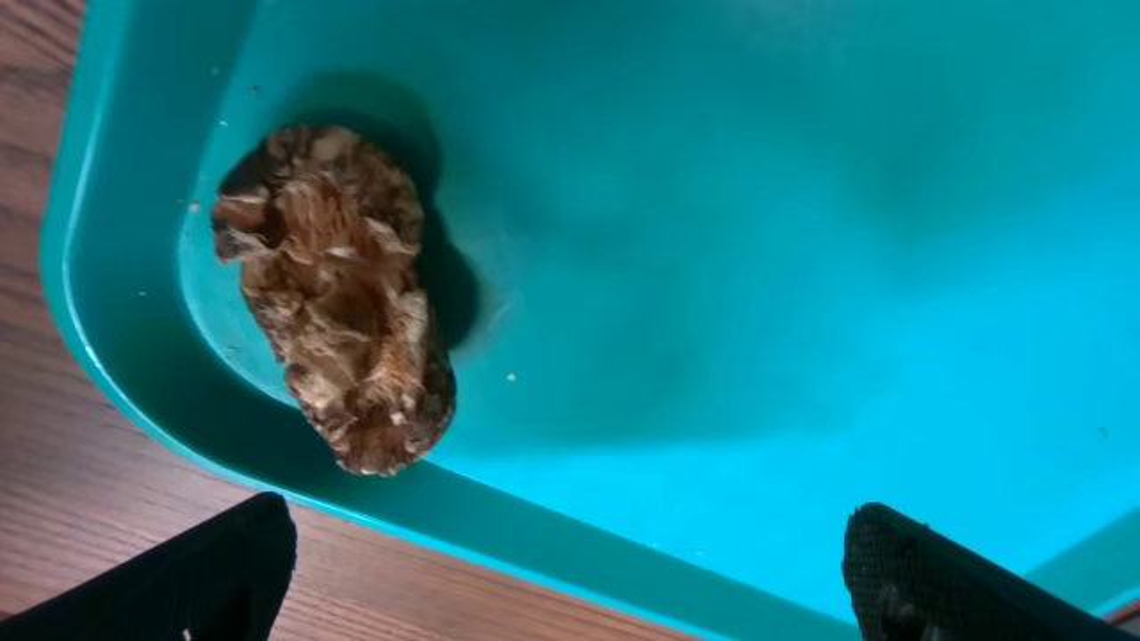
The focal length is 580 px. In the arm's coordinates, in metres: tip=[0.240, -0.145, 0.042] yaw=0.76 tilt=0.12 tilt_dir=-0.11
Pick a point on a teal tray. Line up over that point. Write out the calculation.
Teal tray: at (781, 266)
Going straight down, the gripper lands at: (552, 350)
Offset right in the picture ≈ 0.052 m
Offset up in the picture ≈ 0.022 m
Picture right, in the arm's axes = (cos(yaw), sin(yaw)) = (cos(0.76), sin(0.76)) = (0.725, 0.689)
Picture up, in the arm's axes = (-sin(yaw), cos(yaw)) = (-0.689, 0.725)
Move = offset right × picture right + offset up × picture up = 0.052 × (0.725, 0.689) + 0.022 × (-0.689, 0.725) = (0.023, 0.052) m
New position = tip + move = (0.240, -0.145) + (0.023, 0.052) = (0.263, -0.093) m
Length of the move = √(0.023² + 0.052²) = 0.057 m
Lined up before moving (within 0.02 m)? 0.057 ≥ 0.02, so no
